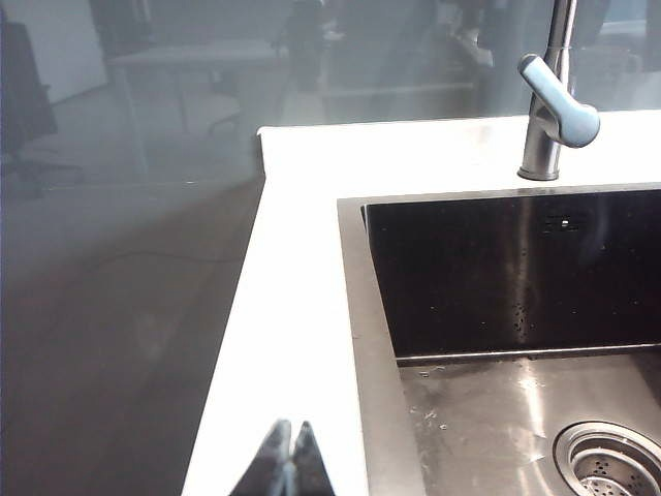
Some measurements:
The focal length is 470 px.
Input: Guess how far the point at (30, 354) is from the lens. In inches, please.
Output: 28.4 inches.
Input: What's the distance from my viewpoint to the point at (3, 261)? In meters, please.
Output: 0.658 meters.
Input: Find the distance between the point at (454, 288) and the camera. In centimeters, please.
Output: 54.9 centimeters.
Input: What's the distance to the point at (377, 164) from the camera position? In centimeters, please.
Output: 62.7 centimeters.
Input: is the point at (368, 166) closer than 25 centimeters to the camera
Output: No.
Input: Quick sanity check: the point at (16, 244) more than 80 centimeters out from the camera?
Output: No.
